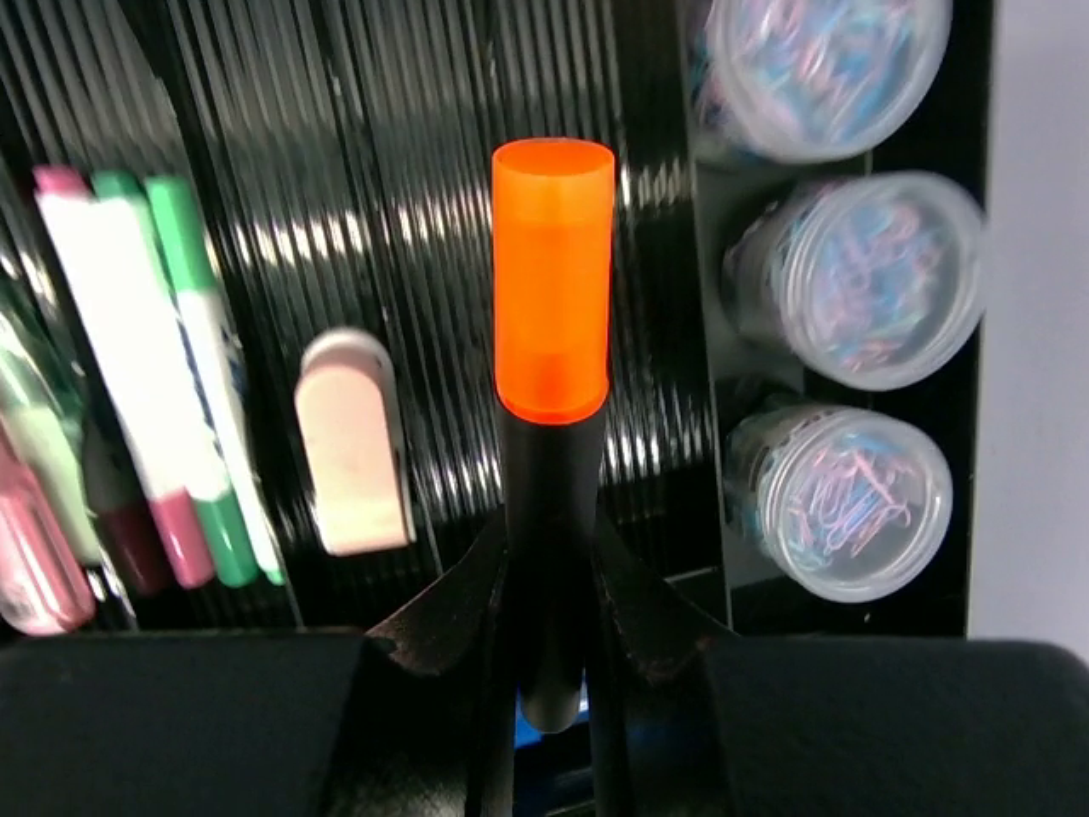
From the lens, the orange highlighter located at (553, 186) is about 7 cm away.
The z-distance from the camera to the pink highlighter located at (46, 599) is 18 cm.
